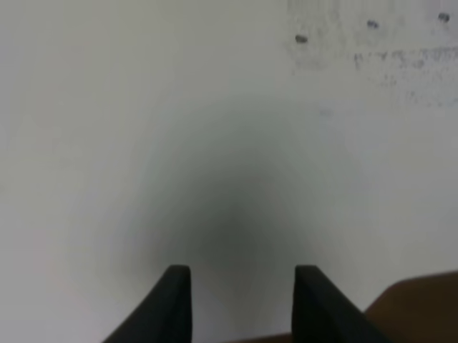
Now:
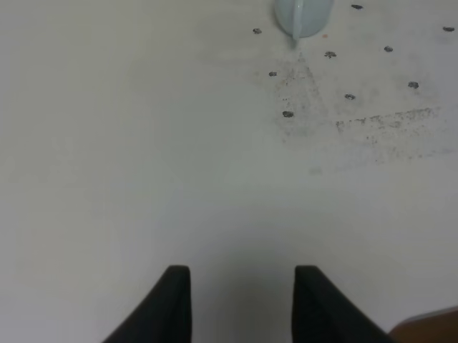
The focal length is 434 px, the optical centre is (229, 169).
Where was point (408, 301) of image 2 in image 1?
[404, 260]
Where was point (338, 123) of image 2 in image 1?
[356, 56]
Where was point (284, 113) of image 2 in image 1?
[297, 37]
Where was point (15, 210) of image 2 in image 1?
out of view
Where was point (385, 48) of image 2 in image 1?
out of view
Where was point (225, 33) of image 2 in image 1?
out of view
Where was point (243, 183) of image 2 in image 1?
[245, 117]
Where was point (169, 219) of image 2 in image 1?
[162, 151]
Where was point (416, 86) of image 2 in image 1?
[446, 20]
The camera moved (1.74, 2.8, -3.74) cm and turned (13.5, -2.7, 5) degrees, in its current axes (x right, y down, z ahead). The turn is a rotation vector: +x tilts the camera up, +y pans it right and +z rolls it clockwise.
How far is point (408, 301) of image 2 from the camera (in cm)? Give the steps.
Match in image 1: (404, 260)
Lens distortion: small
Without the rotation = (404, 260) rotated by (-13.5, 2.7, -5) degrees = (456, 359)
Disparity in y = 359 - 301 = 58 px
Pixels from centre = 359 - 169 = 190 px
Depth = (focal length * move down - pixels from centre * move ahead) / disparity = (434 * 2.8 - 190 * (-3.74)) / 58 = (1215.2 - (-710.6)) / 58 = 1925.8 / 58 = 33.2 cm
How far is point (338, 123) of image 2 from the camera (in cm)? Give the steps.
Match in image 1: (356, 56)
Lens distortion: small
Without the rotation = (356, 56) rotated by (-13.5, 2.7, -5) degrees = (368, 149)
Disparity in x = 368 - 338 = 30 px
Pixels from centre = 368 - 229 = 139 px
Depth = (focal length * move right - pixels from centre * move ahead) / disparity = (434 * 1.74 - 139 * (-3.74)) / 30 = (755.16 - (-519.86)) / 30 = 1275.02 / 30 = 42.5 cm
